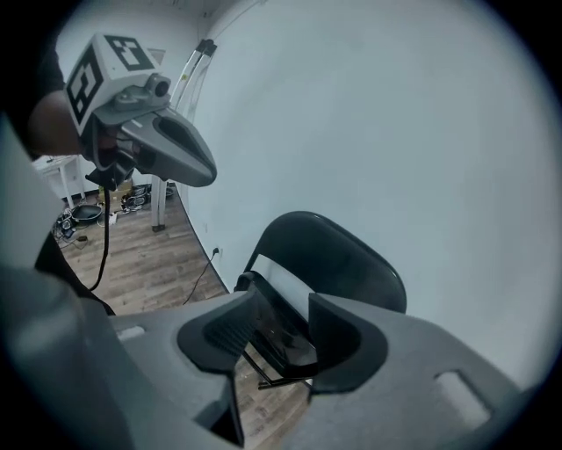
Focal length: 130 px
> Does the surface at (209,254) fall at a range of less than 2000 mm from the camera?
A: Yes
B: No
A
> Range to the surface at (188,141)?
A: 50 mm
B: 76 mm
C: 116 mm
C
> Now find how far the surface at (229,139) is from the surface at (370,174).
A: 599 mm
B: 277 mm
A
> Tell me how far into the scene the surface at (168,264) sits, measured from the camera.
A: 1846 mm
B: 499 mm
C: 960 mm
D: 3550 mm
C
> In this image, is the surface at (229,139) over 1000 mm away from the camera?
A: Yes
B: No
B
